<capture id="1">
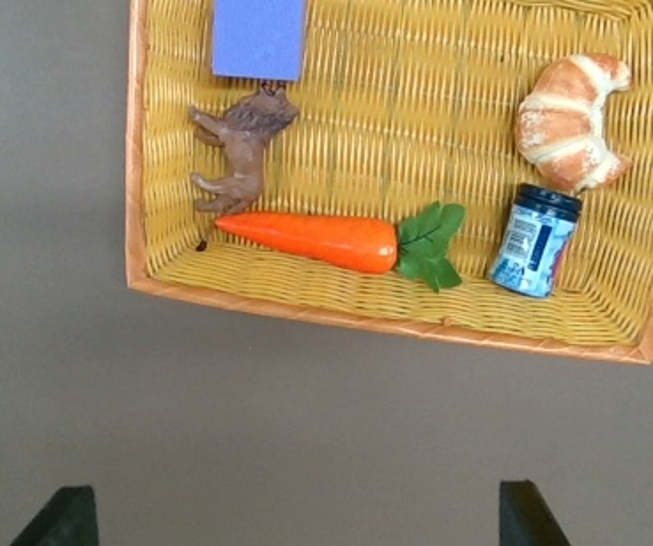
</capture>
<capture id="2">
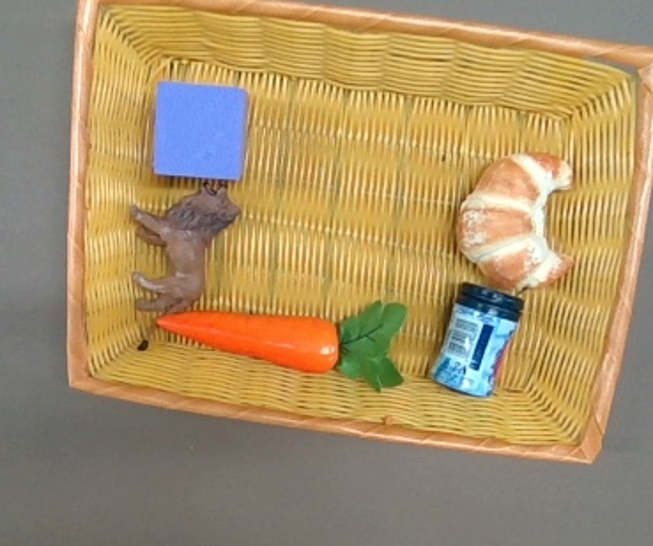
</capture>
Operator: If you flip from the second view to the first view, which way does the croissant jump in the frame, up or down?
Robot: up
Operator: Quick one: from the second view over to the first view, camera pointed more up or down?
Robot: down
